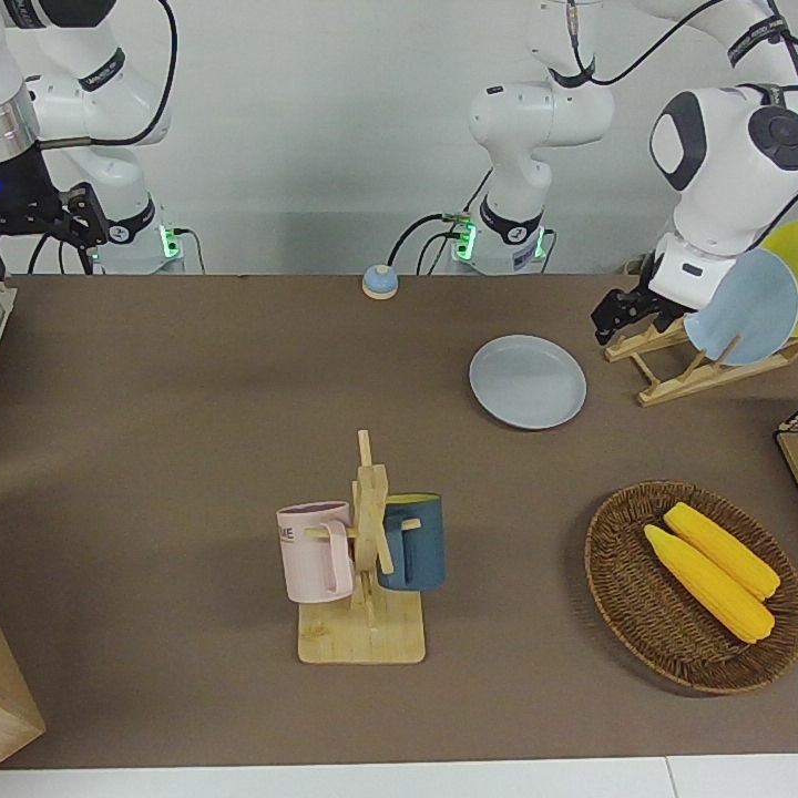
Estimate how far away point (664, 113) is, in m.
0.749
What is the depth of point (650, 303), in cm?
86.2
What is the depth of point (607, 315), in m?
0.870
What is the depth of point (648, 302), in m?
0.857
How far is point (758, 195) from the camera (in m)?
0.669
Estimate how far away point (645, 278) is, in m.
0.838
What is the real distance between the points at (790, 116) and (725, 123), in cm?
5.5
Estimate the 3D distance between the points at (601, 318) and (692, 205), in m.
0.195
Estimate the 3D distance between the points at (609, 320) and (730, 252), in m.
0.166
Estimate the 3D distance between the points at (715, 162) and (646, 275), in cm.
16.8
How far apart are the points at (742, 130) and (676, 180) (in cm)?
8.6
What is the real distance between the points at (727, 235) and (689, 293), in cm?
6.8
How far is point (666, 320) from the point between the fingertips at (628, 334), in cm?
5.0
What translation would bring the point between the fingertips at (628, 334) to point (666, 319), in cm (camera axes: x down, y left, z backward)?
-1.8, -4.4, 1.8
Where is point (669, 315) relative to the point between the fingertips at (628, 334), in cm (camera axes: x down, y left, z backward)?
-2.3, -4.5, 2.6
